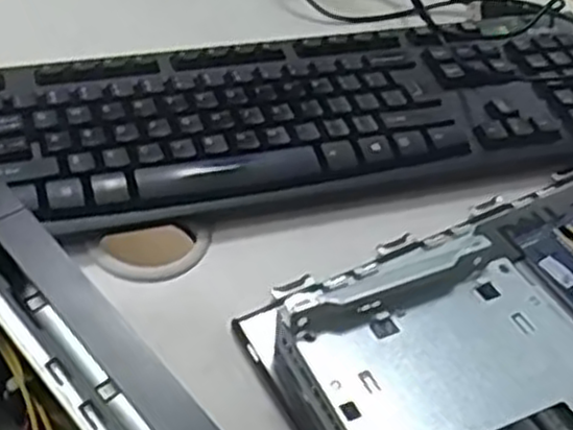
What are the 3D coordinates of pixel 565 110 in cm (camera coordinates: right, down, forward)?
(18.0, -6.8, 51.3)

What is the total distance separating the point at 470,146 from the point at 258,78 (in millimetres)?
137

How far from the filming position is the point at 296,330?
14.04 inches

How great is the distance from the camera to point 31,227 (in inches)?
11.43

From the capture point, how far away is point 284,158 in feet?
1.458

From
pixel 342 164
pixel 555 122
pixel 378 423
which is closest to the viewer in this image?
pixel 378 423

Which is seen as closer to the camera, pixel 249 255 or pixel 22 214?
pixel 22 214

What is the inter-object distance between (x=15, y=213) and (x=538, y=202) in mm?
300

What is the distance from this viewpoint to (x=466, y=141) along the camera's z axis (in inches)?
19.01

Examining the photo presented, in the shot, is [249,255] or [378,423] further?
[249,255]

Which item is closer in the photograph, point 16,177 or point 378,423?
point 378,423

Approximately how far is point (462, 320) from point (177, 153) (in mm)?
178

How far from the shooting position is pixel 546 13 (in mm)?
580

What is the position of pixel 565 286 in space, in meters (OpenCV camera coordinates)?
(0.145, 0.037, 0.418)

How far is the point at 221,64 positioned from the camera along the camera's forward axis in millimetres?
497

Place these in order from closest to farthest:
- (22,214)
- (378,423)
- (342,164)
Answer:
(22,214), (378,423), (342,164)

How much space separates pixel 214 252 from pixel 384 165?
0.113 m

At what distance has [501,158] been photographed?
0.485 metres

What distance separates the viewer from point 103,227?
0.404 m

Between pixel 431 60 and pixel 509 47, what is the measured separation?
2.48 inches

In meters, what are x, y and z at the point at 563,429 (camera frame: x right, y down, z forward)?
(0.125, 0.097, 0.364)

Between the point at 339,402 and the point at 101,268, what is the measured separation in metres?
0.150

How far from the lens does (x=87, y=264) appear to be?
0.407 m
